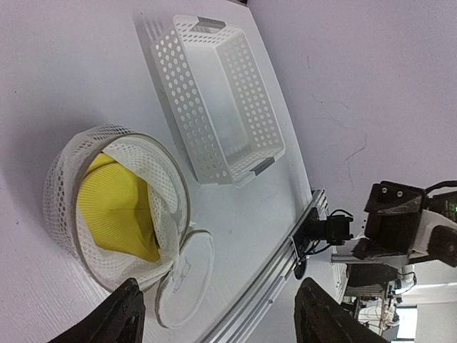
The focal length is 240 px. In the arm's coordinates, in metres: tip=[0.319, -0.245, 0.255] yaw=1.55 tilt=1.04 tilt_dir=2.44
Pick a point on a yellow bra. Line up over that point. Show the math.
Yellow bra: pixel (113, 203)
Going straight down, the gripper lands at: (102, 260)
Gap right in the picture ≈ 0.024 m
Gap up in the picture ≈ 0.057 m
Picture right, in the arm's axes = (cos(yaw), sin(yaw)) = (cos(1.55), sin(1.55)) = (0.021, 1.000)
Picture up, in the arm's axes = (-sin(yaw), cos(yaw)) = (-1.000, 0.021)
Move = gap right × picture right + gap up × picture up = 0.024 × (0.021, 1.000) + 0.057 × (-1.000, 0.021) = (-0.056, 0.025) m
New position = tip + move = (0.319, -0.245) + (-0.056, 0.025) = (0.263, -0.220) m
Distance to move = √((-0.056)² + 0.025²) = 0.061 m
Lined up before moving (within 0.02 m)? 0.061 ≥ 0.02, so no
